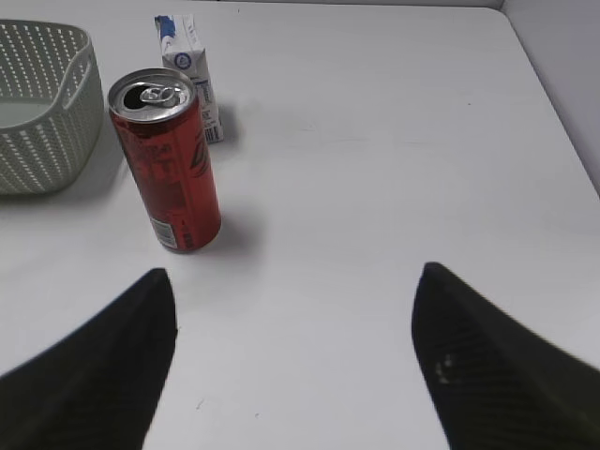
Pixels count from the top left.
the camera and the surface at (200, 419) less than 70 centimeters apart? Reply YES or NO.
YES.
Tell me the distance between the surface at (58, 195) and the surface at (189, 374).
Looks like 21.0 centimeters.
What distance separates the surface at (168, 233) from the surface at (200, 419)?
Around 13.2 centimeters.
Depth to the surface at (67, 380), please.
Looks like 7.1 centimeters.
